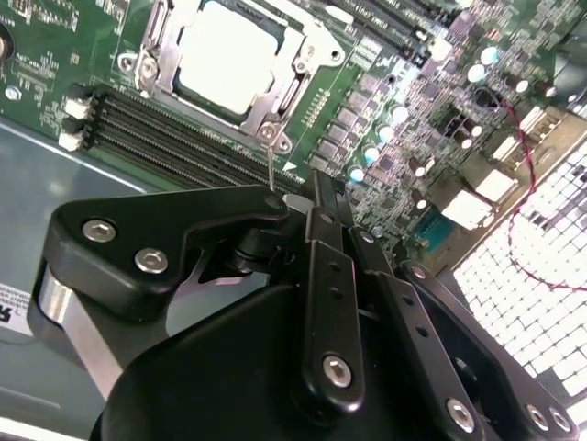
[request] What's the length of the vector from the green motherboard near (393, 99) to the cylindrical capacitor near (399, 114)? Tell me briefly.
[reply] Roughly 0.010 m in a straight line.
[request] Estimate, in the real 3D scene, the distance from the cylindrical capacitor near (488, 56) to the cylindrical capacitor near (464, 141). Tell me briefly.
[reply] Roughly 0.042 m in a straight line.
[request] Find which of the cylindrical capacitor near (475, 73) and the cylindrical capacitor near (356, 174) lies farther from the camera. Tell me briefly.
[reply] the cylindrical capacitor near (356, 174)
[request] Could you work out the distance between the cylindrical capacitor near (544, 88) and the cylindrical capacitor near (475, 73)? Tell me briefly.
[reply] About 0.037 m apart.
